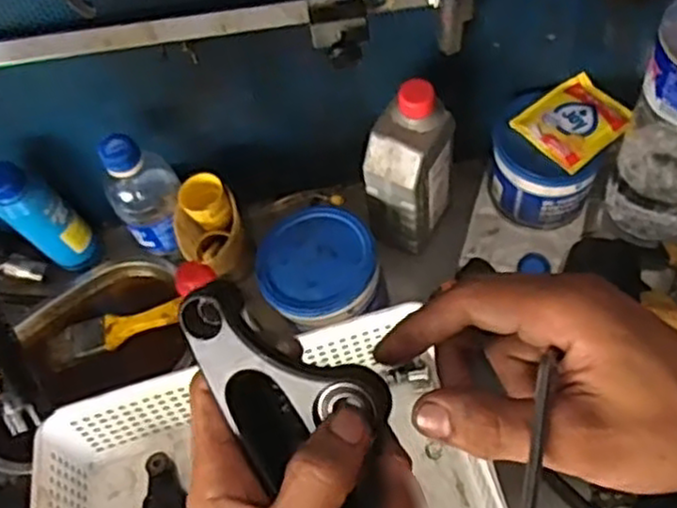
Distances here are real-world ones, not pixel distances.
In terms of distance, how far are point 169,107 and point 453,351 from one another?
426 mm

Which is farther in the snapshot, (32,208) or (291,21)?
(32,208)

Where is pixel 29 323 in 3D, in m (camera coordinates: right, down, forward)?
(-0.289, 0.064, 0.715)

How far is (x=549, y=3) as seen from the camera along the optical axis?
1.951 feet

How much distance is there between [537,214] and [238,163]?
0.303 m

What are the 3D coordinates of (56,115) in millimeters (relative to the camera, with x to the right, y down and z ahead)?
(-241, -121, 641)

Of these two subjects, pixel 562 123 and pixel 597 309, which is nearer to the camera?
pixel 597 309

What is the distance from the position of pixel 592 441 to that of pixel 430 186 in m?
0.401

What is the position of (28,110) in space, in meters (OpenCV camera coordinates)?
(-0.260, -0.122, 0.631)

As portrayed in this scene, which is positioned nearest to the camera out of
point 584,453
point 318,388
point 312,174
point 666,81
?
point 584,453

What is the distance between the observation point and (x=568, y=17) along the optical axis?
1.997 feet

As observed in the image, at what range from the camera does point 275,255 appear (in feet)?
2.060

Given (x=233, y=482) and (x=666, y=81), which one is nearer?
(x=233, y=482)

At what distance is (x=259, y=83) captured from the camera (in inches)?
24.56

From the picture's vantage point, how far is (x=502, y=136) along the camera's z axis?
656 mm

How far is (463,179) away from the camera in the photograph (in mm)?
735

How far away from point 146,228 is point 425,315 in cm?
44.4

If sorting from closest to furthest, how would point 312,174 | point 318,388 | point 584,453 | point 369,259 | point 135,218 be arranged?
point 584,453
point 318,388
point 369,259
point 135,218
point 312,174

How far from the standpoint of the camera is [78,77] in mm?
594

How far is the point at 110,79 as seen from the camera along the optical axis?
1.977ft

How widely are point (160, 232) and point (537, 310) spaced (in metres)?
0.475

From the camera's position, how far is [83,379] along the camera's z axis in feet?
2.304

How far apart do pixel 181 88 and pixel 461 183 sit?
291 mm
